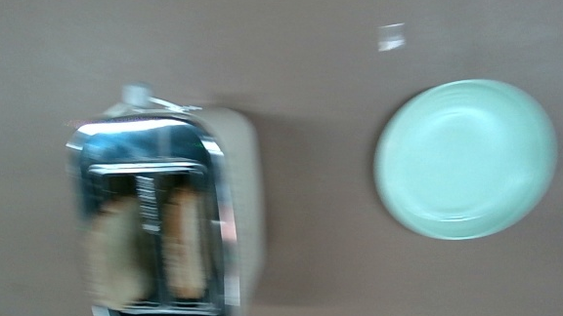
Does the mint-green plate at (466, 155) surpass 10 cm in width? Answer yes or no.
yes
